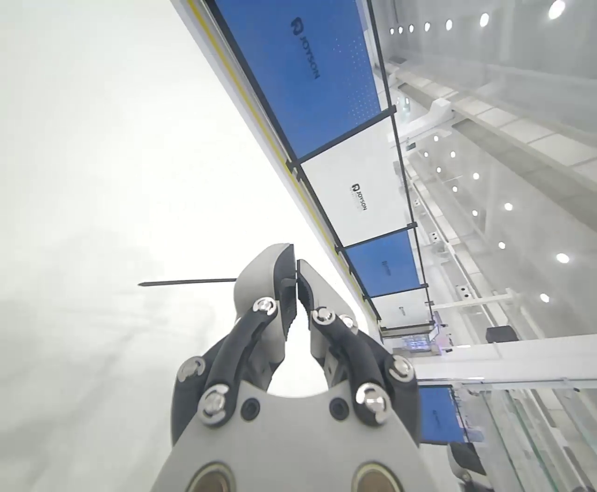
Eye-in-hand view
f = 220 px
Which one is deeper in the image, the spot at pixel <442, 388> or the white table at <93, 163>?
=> spot at pixel <442, 388>
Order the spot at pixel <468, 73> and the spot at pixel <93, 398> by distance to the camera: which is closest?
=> spot at pixel <93, 398>
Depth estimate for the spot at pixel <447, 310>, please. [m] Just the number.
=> 4.58
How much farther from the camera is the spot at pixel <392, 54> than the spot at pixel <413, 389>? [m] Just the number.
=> 6.16
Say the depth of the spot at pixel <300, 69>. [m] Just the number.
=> 1.72
